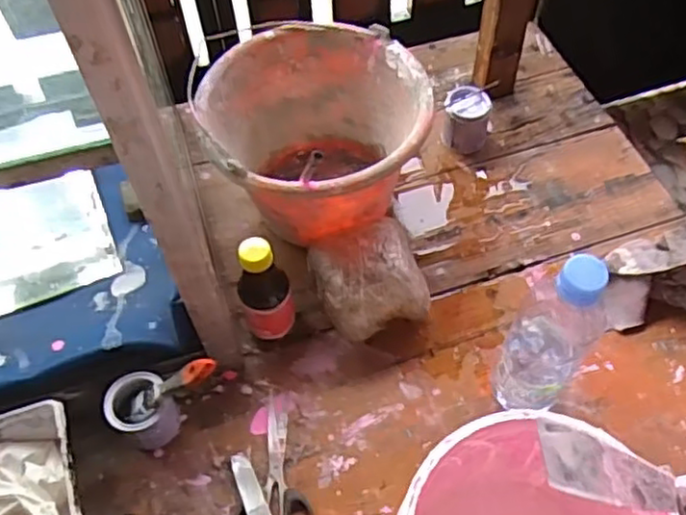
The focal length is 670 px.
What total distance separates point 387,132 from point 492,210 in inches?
6.25

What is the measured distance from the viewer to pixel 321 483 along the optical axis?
2.092 feet

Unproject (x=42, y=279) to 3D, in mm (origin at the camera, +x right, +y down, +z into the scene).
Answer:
(-318, 24, 724)

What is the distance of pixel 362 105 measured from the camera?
2.725ft

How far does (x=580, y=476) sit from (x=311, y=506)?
0.943ft

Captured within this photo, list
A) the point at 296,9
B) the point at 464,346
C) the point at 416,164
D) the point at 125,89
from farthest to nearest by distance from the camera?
the point at 296,9
the point at 416,164
the point at 464,346
the point at 125,89

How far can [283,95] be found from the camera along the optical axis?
0.811 m

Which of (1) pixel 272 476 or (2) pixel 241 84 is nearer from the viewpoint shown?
(1) pixel 272 476

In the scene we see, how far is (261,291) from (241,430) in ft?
0.461

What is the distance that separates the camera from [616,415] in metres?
0.662

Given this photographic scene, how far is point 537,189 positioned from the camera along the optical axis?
82.0 cm

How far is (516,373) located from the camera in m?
0.596

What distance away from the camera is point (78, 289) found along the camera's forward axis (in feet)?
2.352

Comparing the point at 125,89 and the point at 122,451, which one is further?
the point at 122,451

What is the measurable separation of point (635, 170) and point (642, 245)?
15.4cm

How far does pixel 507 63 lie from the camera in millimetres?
873

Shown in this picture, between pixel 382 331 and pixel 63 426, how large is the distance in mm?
318

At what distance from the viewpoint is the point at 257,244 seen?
24.32 inches

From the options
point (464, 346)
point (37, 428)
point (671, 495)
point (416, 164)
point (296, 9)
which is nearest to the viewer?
point (671, 495)

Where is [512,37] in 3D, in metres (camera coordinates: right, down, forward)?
(0.210, -0.273, 0.832)

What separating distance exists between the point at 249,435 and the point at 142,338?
0.462ft

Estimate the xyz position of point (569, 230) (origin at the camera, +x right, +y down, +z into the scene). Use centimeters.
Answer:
(26.7, -3.2, 79.0)

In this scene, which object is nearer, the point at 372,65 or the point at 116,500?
the point at 116,500
